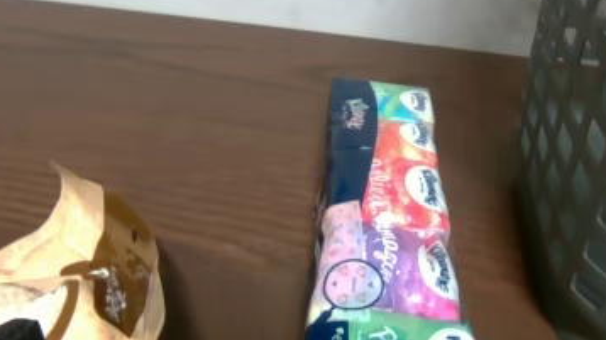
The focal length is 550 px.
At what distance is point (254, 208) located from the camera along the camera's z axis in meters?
0.369

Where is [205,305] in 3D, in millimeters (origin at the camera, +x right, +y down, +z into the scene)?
(-53, 74, 302)

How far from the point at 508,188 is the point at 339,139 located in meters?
0.156

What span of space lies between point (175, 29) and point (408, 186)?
38.3cm

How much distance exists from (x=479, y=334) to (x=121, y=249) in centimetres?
19.6

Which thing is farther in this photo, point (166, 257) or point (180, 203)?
point (180, 203)

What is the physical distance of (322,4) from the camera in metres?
0.599

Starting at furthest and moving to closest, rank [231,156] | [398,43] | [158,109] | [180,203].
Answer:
[398,43] → [158,109] → [231,156] → [180,203]

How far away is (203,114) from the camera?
0.458m

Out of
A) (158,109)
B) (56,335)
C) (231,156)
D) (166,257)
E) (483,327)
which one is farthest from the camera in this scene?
(158,109)

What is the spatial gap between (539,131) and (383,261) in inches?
6.18

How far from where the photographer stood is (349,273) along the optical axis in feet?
0.810

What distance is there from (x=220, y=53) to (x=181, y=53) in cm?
3.8

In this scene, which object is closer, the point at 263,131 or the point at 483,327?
the point at 483,327

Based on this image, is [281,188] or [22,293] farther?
[281,188]

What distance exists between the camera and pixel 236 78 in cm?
51.1

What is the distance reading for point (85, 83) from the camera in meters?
0.483

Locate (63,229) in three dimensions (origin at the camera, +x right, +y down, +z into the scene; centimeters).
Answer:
(-13.2, 3.3, 30.5)

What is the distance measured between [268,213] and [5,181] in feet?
0.585

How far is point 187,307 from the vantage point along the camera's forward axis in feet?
0.986

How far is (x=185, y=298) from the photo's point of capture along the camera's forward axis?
305mm

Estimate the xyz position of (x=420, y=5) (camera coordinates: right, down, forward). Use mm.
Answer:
(127, -178, 589)

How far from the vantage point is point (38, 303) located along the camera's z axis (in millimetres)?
238
